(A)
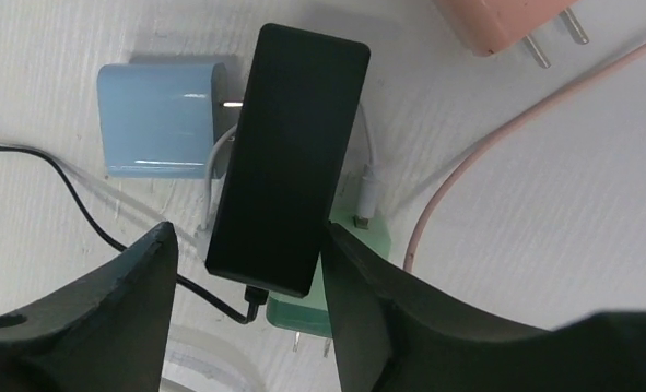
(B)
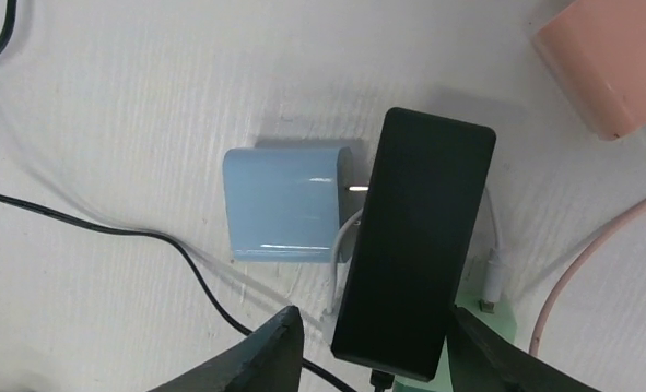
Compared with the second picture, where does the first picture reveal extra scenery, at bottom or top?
bottom
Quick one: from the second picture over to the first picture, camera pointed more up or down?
down
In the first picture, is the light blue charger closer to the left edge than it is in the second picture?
yes
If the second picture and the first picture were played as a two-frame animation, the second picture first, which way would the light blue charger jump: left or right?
left
